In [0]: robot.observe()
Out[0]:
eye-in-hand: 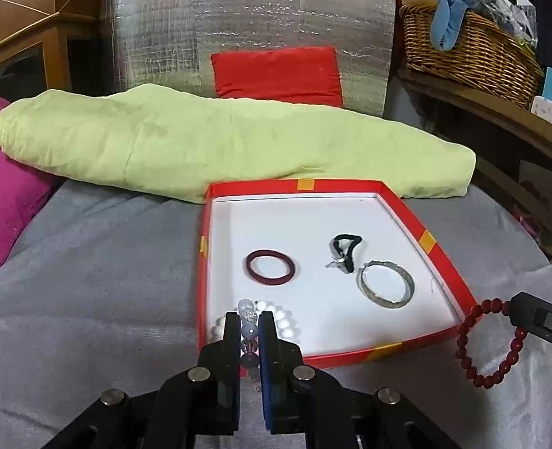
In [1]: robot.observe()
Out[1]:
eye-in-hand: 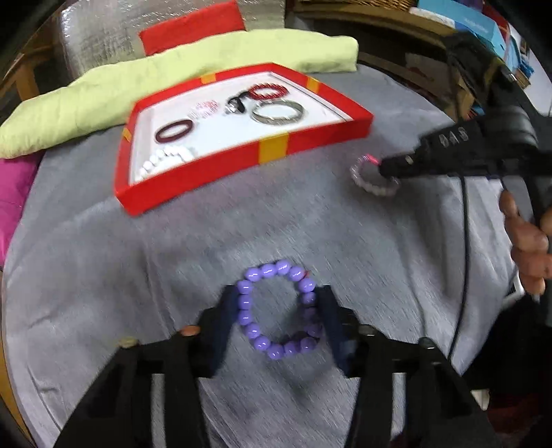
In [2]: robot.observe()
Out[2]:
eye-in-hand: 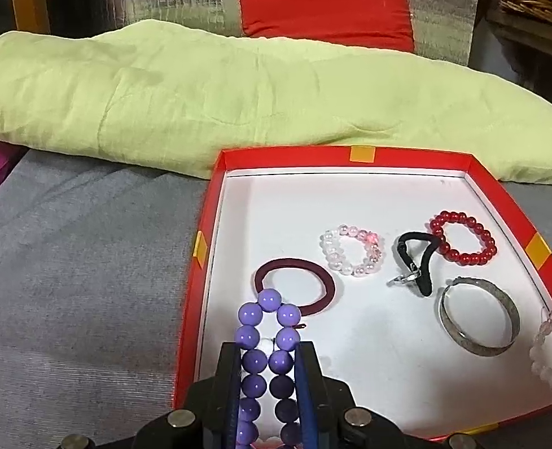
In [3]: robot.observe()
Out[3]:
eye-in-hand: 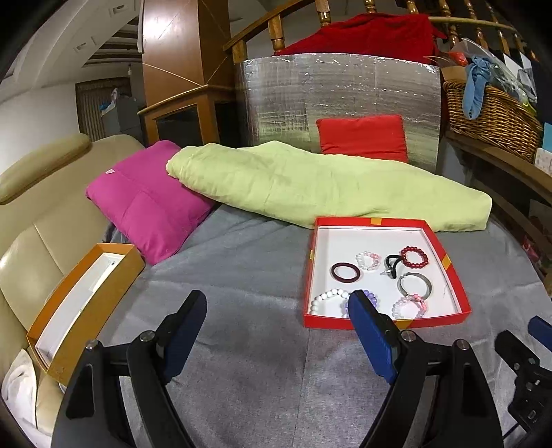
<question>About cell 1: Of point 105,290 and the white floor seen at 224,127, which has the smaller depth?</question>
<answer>point 105,290</answer>
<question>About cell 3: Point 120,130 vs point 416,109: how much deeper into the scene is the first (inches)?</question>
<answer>83.2</answer>
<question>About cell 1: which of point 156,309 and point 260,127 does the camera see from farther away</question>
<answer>point 260,127</answer>
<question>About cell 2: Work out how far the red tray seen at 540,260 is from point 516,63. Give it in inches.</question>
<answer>36.6</answer>
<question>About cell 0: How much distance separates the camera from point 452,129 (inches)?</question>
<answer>36.2</answer>
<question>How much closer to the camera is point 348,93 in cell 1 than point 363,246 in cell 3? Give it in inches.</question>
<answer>4.0</answer>
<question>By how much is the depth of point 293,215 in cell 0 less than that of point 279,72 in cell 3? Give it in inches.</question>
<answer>16.3</answer>
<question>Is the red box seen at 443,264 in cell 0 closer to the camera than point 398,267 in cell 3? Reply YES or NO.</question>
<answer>YES</answer>
